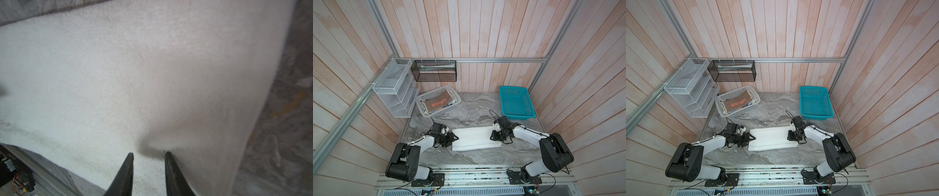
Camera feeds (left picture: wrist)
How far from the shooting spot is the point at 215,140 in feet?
0.286

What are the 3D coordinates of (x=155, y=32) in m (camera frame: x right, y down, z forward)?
(0.004, -0.044, 0.081)

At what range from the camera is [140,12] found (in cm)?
8.2

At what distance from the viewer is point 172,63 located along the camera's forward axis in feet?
0.268

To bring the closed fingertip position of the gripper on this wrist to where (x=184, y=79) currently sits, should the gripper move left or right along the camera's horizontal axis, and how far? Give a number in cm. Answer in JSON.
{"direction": "right", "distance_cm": 2.7}

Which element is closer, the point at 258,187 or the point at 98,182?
the point at 258,187

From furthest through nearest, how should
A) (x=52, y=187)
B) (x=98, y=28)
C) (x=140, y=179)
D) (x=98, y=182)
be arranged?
(x=52, y=187) → (x=98, y=182) → (x=140, y=179) → (x=98, y=28)

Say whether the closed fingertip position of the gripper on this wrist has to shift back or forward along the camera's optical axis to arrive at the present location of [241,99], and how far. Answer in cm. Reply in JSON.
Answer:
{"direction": "back", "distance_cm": 2.0}

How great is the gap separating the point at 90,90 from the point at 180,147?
0.101m

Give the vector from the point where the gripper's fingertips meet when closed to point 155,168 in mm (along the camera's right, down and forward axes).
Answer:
(7, 21, 21)

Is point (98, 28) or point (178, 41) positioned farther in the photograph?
point (98, 28)

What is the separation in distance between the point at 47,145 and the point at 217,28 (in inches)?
11.47

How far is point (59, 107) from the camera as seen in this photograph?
0.137 meters

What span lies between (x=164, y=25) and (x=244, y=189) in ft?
0.445

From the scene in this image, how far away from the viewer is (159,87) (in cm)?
8.9

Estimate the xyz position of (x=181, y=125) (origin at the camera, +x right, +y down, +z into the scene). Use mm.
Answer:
(28, 23, 93)

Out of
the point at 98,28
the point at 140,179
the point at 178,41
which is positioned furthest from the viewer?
the point at 140,179

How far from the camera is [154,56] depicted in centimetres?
8.5

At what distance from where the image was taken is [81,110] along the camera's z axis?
0.399 feet

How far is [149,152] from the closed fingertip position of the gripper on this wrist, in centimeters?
1.9

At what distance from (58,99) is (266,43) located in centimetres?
19.7

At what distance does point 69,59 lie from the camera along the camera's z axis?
0.118 m

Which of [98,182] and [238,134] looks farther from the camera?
[98,182]

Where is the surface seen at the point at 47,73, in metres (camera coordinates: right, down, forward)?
(-0.128, -0.026, 0.136)

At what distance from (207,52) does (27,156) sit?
456 mm

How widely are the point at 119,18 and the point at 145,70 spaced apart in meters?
0.045

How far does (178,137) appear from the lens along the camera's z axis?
9.7 cm
